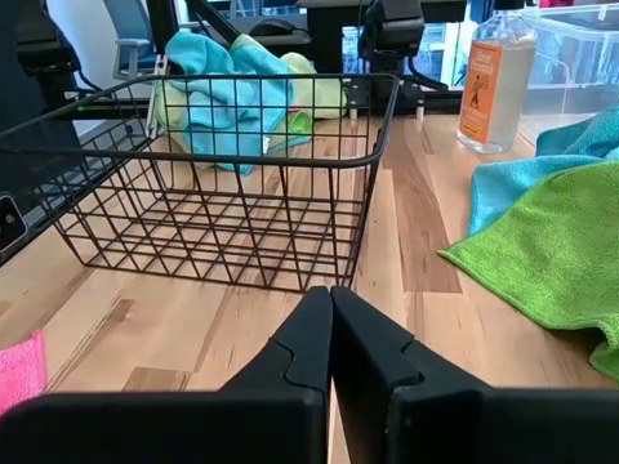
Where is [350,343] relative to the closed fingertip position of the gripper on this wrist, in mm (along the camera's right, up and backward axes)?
(1, -3, 29)

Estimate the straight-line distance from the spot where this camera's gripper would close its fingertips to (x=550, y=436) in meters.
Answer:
0.075

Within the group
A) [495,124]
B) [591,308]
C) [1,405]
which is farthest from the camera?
[495,124]

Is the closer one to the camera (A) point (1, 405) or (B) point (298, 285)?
(A) point (1, 405)

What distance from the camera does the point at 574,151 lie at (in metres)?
0.410

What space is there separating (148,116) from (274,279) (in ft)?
1.472

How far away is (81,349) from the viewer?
28.3 centimetres

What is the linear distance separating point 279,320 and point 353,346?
0.231 m

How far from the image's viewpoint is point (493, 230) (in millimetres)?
372

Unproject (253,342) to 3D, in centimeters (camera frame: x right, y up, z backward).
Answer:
(-3.9, -7.5, -28.5)

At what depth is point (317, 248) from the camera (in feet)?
1.243

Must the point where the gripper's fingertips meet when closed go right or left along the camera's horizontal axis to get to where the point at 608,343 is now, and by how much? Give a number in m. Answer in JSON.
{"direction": "right", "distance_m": 0.164}

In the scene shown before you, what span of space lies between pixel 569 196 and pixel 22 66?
85.3 cm

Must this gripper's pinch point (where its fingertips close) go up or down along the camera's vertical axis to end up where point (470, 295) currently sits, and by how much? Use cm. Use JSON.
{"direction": "down", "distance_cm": 2.9}

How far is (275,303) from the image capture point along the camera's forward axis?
317mm

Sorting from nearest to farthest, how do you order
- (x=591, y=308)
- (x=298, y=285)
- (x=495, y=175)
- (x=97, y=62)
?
(x=591, y=308)
(x=298, y=285)
(x=495, y=175)
(x=97, y=62)

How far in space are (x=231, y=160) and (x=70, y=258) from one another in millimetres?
228

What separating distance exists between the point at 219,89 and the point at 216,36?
224 millimetres

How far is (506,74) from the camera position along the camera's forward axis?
486 mm

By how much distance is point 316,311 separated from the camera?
0.087 metres

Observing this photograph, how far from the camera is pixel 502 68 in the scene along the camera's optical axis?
0.483m

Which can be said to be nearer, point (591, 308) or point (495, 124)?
point (591, 308)

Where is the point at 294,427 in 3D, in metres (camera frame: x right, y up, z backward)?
(-0.001, -0.016, -0.035)

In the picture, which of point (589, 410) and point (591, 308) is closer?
point (589, 410)

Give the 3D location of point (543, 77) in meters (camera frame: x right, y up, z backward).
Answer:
(0.264, 0.175, -0.480)

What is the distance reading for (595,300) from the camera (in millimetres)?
284

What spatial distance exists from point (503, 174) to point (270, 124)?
0.966 feet
